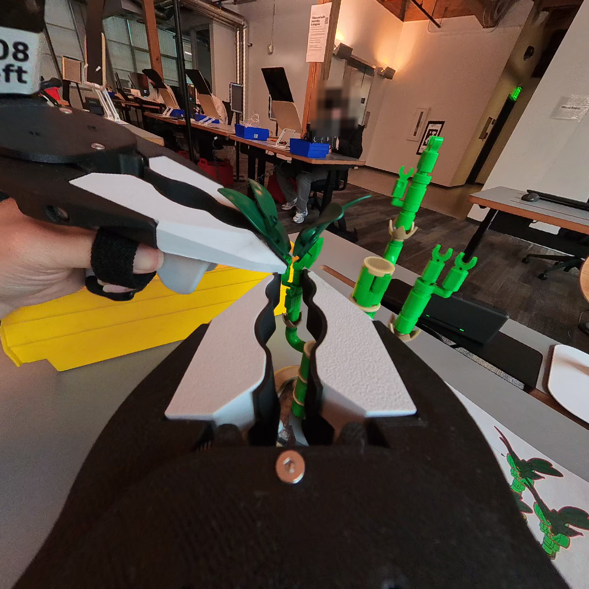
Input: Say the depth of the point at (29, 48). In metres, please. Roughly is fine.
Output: 0.12 metres.
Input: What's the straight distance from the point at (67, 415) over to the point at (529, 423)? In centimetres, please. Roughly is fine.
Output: 47 centimetres.
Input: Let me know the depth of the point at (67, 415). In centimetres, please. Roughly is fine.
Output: 22 centimetres.
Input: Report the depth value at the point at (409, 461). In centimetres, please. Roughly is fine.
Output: 5 centimetres.
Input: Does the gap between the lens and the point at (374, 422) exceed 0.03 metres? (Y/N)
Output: Y.
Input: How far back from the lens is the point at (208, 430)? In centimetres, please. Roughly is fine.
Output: 6 centimetres.
